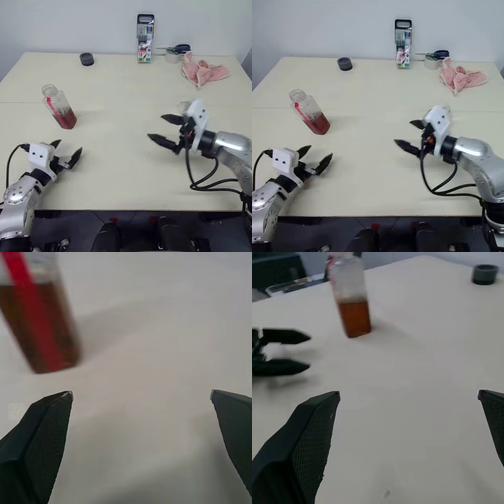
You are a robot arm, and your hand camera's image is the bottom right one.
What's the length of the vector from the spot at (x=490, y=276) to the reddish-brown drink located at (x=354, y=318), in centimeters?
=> The distance is about 40.0 cm.
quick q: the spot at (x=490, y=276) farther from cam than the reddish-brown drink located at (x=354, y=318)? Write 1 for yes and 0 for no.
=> 1
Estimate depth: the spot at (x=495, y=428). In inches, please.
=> I'd say 3.3 in.
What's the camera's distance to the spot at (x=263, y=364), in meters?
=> About 0.315 m.
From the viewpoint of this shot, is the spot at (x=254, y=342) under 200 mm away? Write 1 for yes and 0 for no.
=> 0
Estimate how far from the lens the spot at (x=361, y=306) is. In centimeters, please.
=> About 39.0 cm from the camera.
